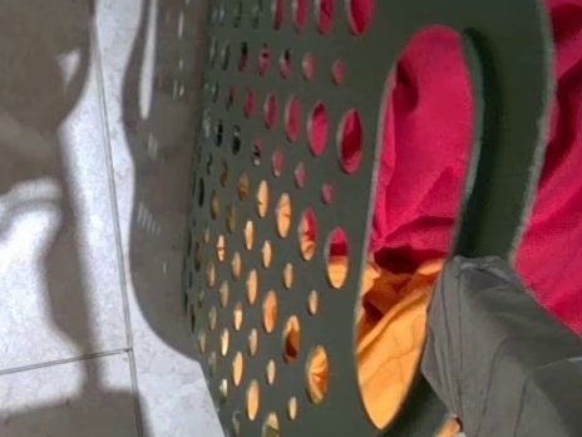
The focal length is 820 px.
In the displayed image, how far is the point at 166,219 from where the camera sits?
0.580 meters

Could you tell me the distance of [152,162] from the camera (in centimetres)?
56.8

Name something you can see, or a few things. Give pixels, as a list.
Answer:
- cut-out handle (437, 211)

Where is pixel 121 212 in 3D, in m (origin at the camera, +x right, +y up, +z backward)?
(-0.120, 0.005, -0.565)

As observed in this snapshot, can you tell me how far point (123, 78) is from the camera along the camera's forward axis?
549mm

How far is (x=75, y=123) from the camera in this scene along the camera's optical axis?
54.0 cm

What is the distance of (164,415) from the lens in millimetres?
610

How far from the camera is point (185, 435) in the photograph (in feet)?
2.033

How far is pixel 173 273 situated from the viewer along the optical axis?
58.8cm

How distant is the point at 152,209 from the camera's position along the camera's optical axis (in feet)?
1.884
